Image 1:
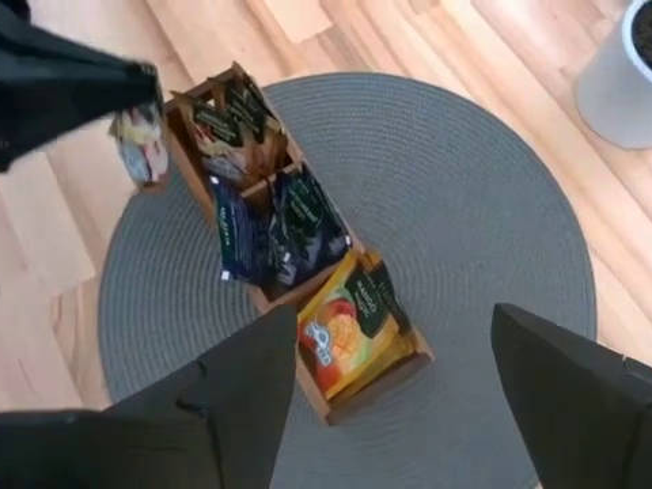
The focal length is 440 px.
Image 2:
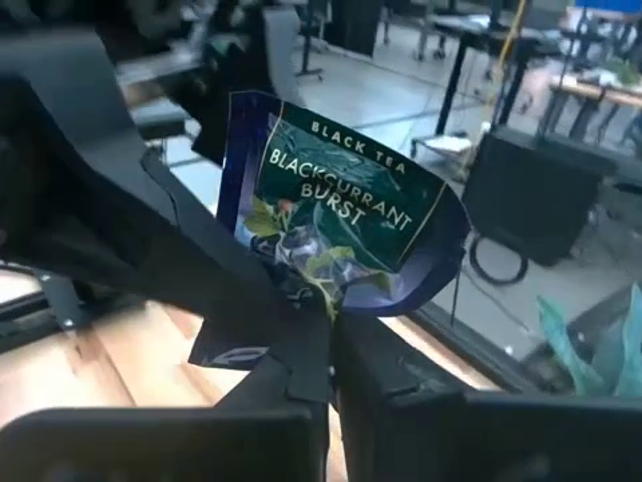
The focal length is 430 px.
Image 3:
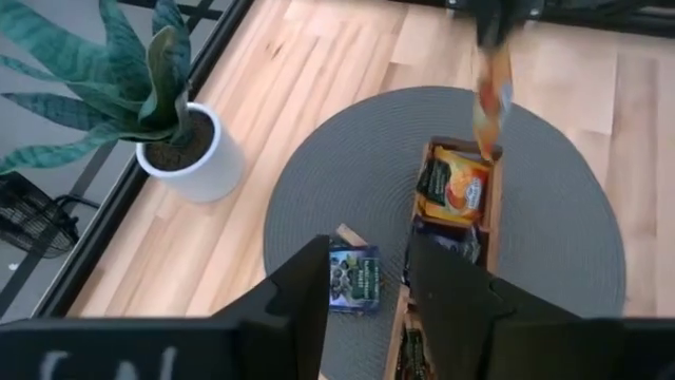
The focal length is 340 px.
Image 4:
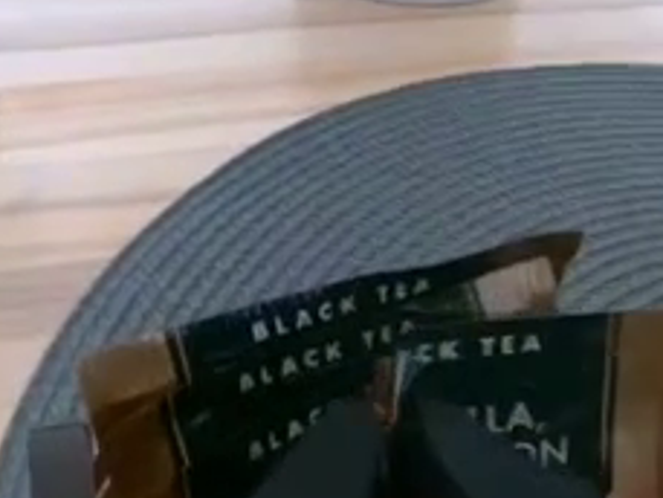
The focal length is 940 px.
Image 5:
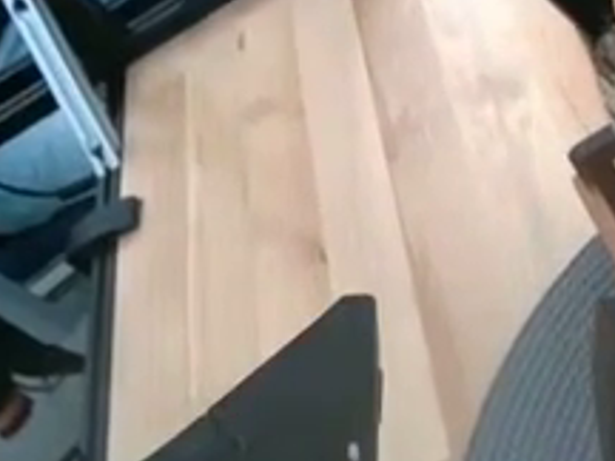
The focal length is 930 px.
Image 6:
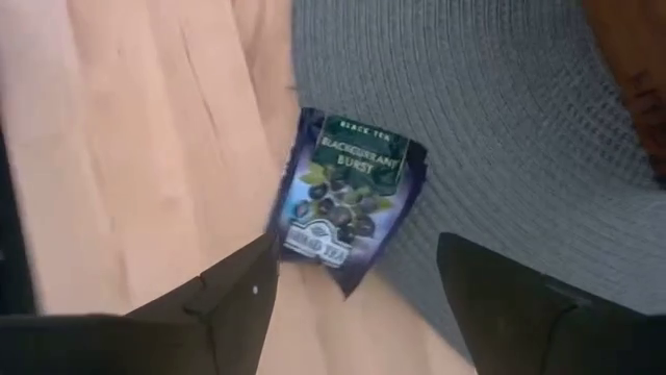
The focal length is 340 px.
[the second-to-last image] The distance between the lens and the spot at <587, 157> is 350 millimeters.
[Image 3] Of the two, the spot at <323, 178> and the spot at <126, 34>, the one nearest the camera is the spot at <126, 34>.
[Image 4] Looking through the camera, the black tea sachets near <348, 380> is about 111 millimeters away.
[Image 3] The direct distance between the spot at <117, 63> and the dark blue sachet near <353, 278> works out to 284 millimeters.
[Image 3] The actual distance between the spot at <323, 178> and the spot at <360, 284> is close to 132 millimeters.
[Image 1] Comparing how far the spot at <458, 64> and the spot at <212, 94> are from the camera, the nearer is the spot at <212, 94>.
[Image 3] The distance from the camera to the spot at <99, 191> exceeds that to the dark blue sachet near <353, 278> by 1117 millimeters.
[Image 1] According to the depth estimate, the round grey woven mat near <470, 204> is 338 millimeters from the camera.
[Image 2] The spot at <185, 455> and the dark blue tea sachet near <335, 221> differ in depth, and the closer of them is the spot at <185, 455>.
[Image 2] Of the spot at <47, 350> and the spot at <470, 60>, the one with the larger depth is the spot at <470, 60>.
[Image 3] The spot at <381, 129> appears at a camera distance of 423 millimeters.
